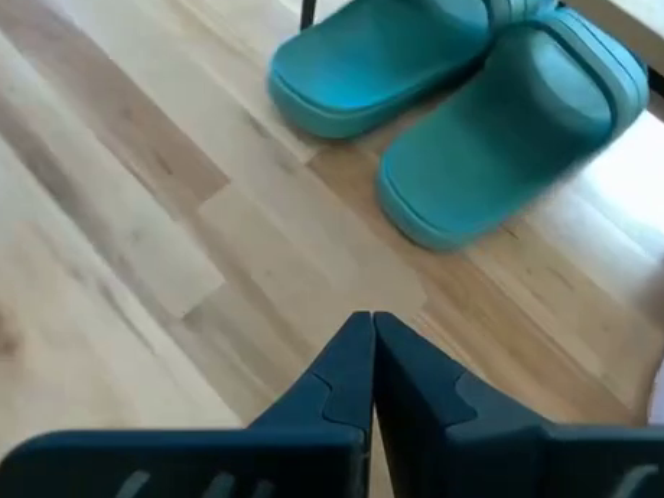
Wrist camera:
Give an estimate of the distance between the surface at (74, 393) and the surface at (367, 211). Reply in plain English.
Measured point to point, the surface at (74, 393) and the surface at (367, 211) are 19.2 cm apart.

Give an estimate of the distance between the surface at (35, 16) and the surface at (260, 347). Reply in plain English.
Measured point to point, the surface at (35, 16) and the surface at (260, 347) are 28.7 cm apart.

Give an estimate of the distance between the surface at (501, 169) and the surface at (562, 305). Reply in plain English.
Measured point to point, the surface at (501, 169) and the surface at (562, 305) are 9.3 cm apart.

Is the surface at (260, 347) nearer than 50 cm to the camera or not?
Yes

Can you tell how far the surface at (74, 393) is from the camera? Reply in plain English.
The estimated depth of the surface at (74, 393) from the camera is 23.2 cm.

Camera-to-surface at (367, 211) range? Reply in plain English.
The distance between the lens and the surface at (367, 211) is 29.8 cm.

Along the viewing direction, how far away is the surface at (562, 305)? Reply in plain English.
The distance between the lens and the surface at (562, 305) is 29.0 cm.

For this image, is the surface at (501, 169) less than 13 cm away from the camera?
No

